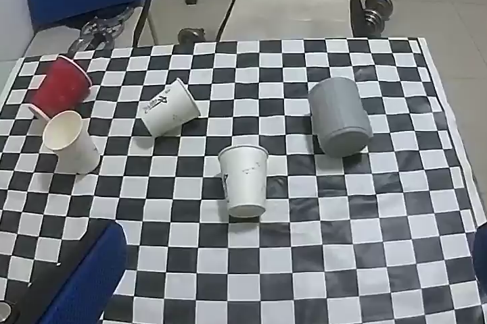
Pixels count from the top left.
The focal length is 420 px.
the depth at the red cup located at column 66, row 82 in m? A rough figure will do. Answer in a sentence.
I'd estimate 0.66 metres.
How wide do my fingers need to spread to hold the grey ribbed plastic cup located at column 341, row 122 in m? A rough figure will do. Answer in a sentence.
That'd be about 0.08 metres.
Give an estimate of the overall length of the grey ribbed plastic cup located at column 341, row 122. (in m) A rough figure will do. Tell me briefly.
Looks like 0.12 metres.
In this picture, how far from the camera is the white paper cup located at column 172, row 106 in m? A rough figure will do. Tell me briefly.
0.64 metres from the camera.
